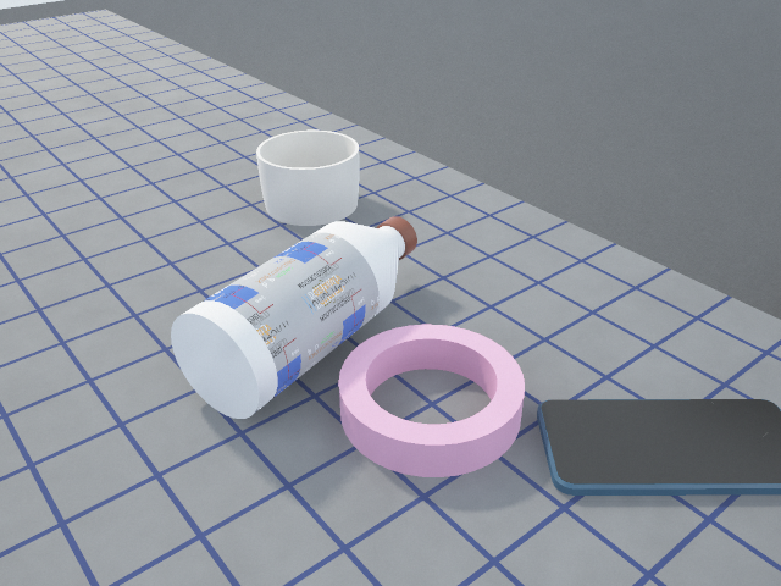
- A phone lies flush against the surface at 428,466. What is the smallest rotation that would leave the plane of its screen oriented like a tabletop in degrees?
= 90
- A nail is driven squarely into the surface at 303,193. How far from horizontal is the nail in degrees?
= 2
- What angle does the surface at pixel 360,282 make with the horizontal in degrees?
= 62
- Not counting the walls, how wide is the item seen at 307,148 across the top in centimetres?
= 8
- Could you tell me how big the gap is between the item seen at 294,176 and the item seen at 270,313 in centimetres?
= 9
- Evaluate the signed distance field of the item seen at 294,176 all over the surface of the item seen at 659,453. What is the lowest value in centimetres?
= 28
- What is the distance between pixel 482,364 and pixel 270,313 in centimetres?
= 13
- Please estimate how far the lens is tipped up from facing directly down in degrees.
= 57
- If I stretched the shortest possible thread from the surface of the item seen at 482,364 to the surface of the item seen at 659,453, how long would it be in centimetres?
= 1
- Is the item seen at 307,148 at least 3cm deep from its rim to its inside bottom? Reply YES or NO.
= YES
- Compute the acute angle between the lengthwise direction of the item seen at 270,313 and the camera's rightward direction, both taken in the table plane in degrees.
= 55
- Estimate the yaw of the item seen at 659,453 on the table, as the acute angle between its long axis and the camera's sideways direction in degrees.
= 0
